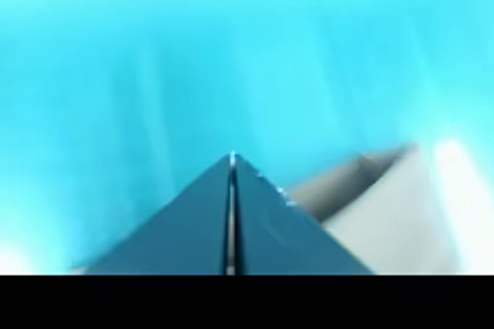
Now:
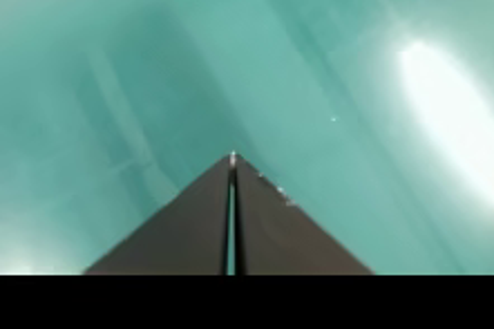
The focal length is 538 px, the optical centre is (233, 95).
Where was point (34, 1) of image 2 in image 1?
[225, 26]
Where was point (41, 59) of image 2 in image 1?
[219, 81]
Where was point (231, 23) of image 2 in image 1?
[396, 101]
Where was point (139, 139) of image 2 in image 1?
[290, 186]
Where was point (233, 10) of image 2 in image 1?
[400, 89]
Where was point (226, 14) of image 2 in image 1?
[393, 91]
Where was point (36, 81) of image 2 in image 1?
[211, 101]
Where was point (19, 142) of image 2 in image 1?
[183, 153]
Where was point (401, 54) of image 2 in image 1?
out of view
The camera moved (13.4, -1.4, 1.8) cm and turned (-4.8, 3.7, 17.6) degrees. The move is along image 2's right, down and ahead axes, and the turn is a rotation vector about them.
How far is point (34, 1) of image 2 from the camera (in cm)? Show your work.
Same point in image 1: (225, 26)
Lens distortion: small
Without the rotation = (225, 26) rotated by (4.8, -3.7, -17.6) degrees = (162, -9)
Parallax in x = 162 - 34 = 128 px
Pixels from centre = 162 - 233 = -71 px
Depth = (focal length * move right - pixels from centre * move ahead) / parallax = (538 * 13.4 - (-71) * 1.8) / 128 = (7209.2 - (-127.8)) / 128 = 7337 / 128 = 57.3 cm
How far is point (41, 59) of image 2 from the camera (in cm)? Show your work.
Same point in image 1: (219, 81)
Lens distortion: small
Without the rotation = (219, 81) rotated by (4.8, -3.7, -17.6) degrees = (174, 47)
Parallax in x = 174 - 41 = 133 px
Pixels from centre = 174 - 233 = -59 px
Depth = (focal length * move right - pixels from centre * move ahead) / parallax = (538 * 13.4 - (-59) * 1.8) / 133 = (7209.2 - (-106.2)) / 133 = 7315.4 / 133 = 55.0 cm
